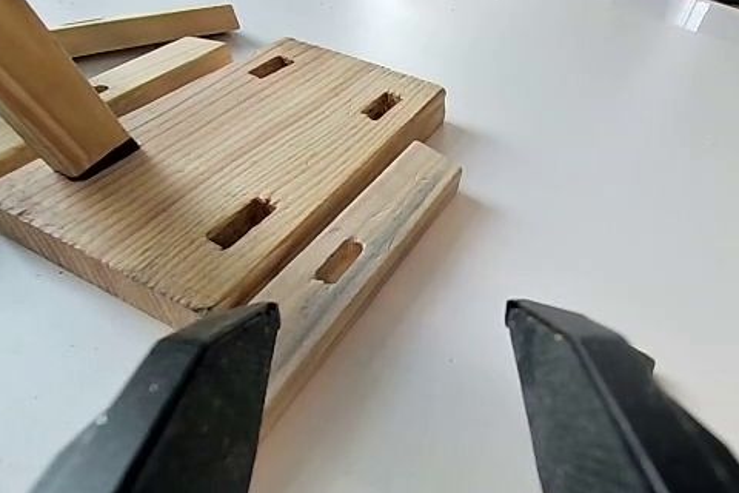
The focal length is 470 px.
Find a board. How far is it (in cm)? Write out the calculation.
Pixel: (256, 154)
Edges: (66, 268), (434, 85)
Span in pixels = √((434 - 66)² + (268 - 85)²) = 411 px
Actual span ≈ 18.6 cm
Distance from the camera = focal length · actual span / span in pixels = 470 · 18.6 / 411 = 21.3 cm
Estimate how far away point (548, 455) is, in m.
0.080
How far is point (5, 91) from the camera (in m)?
0.160
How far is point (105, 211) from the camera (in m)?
0.168
